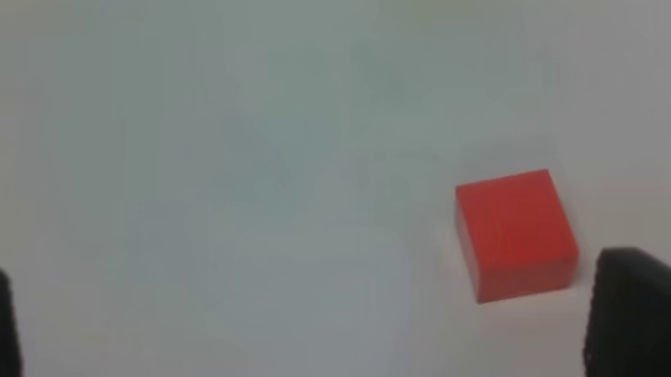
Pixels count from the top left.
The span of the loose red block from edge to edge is 0.04 meters.
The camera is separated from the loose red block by 0.31 meters.
